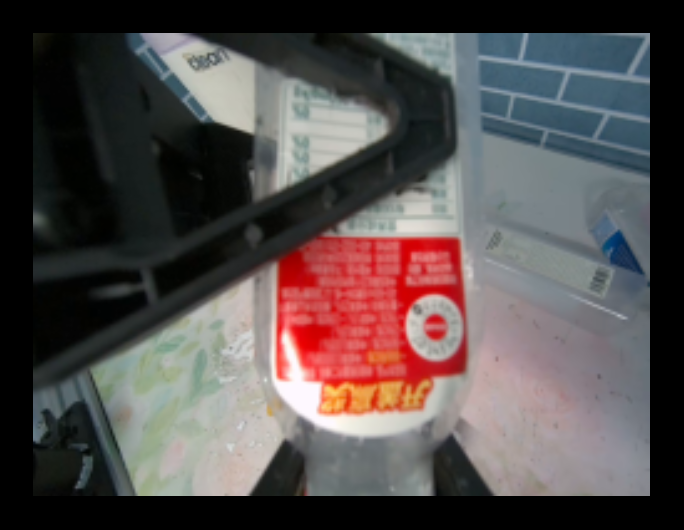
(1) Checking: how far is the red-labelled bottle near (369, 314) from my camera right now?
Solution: 62 millimeters
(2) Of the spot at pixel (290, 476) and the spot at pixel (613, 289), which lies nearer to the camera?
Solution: The spot at pixel (290, 476)
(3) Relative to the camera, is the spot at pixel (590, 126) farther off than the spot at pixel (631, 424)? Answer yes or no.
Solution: Yes
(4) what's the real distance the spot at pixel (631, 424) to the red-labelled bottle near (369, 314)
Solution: 334 millimeters
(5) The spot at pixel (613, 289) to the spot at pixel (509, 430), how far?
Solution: 166 millimeters
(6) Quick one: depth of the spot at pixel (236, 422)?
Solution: 350 millimeters
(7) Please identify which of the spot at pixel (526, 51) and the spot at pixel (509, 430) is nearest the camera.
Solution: The spot at pixel (509, 430)
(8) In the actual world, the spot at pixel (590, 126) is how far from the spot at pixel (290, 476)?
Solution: 516 millimeters
